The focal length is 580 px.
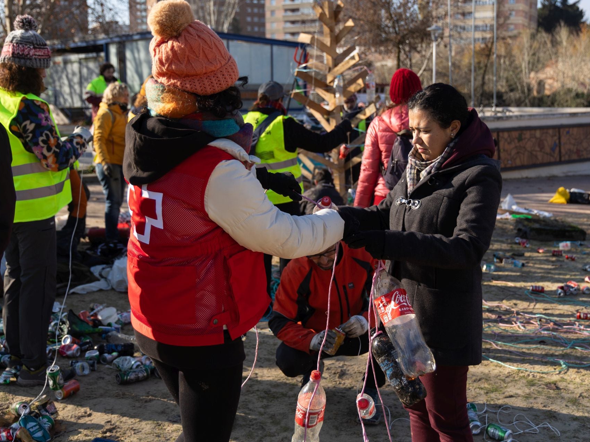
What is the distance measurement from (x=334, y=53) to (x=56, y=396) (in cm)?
557

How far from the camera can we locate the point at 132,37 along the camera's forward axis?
23.0m

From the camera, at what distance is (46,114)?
3637 millimetres

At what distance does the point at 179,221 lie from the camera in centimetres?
199

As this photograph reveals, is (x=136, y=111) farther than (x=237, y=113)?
Yes

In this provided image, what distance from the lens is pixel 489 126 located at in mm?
15079

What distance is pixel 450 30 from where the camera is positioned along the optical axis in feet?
101

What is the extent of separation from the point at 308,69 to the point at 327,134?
12.3 ft

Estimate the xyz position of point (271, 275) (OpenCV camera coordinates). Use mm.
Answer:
(-237, 536, 5795)

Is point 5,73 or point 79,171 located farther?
point 79,171

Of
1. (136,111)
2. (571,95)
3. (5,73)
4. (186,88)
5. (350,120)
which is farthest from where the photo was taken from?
(571,95)

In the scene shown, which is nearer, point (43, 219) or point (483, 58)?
point (43, 219)

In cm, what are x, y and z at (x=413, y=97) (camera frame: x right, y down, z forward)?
(50, -52, 248)

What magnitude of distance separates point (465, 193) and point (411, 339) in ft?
2.16

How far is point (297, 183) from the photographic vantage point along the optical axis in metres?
2.46

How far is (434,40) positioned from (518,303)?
57.6ft

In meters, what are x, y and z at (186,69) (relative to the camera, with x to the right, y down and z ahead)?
(-0.37, -0.52, 1.99)

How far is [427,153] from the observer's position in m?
2.43

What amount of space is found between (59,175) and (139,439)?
5.76 ft

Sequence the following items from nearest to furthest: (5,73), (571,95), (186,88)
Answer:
(186,88), (5,73), (571,95)

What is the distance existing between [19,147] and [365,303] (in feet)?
7.80

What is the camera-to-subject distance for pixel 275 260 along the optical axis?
7545mm

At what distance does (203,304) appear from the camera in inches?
79.6
